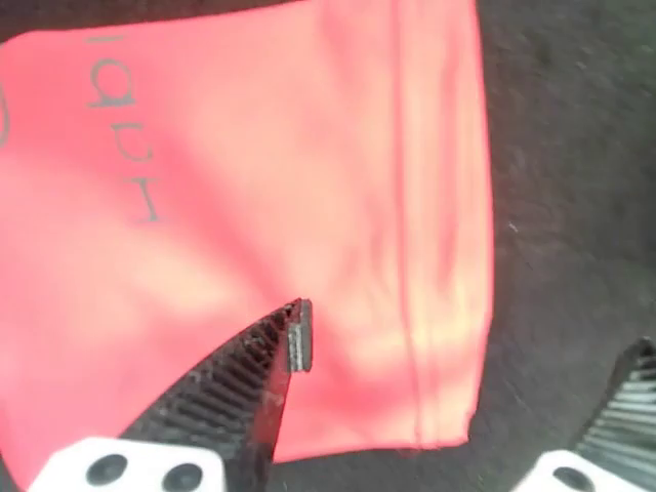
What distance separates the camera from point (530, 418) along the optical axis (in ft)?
0.590

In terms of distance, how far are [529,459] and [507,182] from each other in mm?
117

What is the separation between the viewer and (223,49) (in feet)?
0.432

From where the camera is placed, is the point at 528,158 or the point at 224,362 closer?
the point at 224,362

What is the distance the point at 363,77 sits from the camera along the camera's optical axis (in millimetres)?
131

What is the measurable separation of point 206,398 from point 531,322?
0.390ft

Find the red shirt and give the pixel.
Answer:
(237, 205)

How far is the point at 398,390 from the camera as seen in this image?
168 millimetres

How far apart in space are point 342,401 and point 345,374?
0.012 m

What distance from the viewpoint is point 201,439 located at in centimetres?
8.4

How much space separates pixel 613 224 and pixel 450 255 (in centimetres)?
5.4

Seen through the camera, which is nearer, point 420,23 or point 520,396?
point 420,23

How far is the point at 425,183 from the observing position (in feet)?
0.464

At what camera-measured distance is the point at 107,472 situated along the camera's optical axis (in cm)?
7.4

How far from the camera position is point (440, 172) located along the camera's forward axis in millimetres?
141

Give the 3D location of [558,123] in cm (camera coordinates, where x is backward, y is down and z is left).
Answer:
(-14.0, -3.7, -6.6)

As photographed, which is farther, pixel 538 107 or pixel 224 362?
pixel 538 107

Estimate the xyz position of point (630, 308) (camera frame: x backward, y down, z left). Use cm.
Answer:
(-16.1, 2.1, -10.1)
